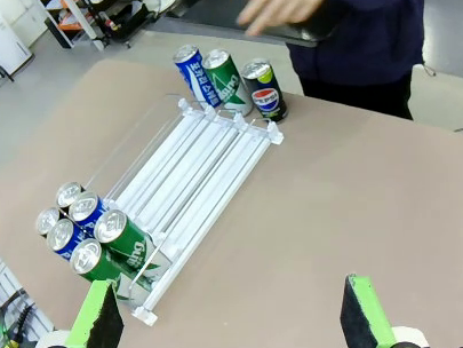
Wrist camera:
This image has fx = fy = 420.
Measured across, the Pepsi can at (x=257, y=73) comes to 5 cm.
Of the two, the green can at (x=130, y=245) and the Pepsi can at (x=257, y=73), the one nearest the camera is the green can.
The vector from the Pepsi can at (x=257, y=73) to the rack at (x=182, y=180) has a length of 23 cm.
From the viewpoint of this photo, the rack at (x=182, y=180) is 73 cm away.
